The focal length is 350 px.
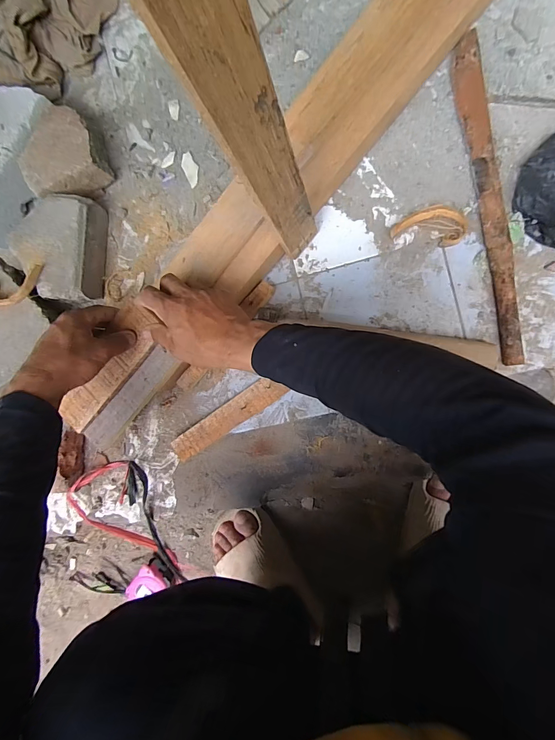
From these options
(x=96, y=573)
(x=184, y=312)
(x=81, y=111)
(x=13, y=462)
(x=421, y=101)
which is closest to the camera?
(x=13, y=462)

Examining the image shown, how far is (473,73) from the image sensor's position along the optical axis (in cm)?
44.4

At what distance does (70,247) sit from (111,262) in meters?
0.06

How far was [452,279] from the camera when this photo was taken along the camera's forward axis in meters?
0.47

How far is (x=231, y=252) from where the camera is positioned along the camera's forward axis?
461 millimetres

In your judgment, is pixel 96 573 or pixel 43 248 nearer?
pixel 43 248

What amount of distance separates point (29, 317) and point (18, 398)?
216 millimetres

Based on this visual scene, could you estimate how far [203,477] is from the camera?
53.3cm

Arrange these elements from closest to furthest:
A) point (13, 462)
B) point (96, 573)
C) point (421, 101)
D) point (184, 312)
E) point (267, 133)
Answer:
point (267, 133) → point (13, 462) → point (184, 312) → point (421, 101) → point (96, 573)

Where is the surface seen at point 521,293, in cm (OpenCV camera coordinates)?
(31.9, -10.0, 45.3)

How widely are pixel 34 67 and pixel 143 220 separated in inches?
11.28

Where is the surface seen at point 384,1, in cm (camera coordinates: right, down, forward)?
(12.9, -44.5, 41.9)

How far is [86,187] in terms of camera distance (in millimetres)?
527

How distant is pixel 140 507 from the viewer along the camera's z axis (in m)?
0.54

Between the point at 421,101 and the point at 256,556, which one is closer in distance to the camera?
the point at 421,101

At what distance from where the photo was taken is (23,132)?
492 mm

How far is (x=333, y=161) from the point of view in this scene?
1.455ft

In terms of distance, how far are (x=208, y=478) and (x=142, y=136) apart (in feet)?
1.77

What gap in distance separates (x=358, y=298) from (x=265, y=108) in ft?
0.93

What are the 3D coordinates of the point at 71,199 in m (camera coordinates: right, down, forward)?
(-0.290, -0.241, 0.489)

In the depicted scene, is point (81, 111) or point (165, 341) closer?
point (165, 341)

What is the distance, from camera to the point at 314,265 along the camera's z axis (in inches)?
19.59

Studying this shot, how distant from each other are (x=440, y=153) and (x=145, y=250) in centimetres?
44.3
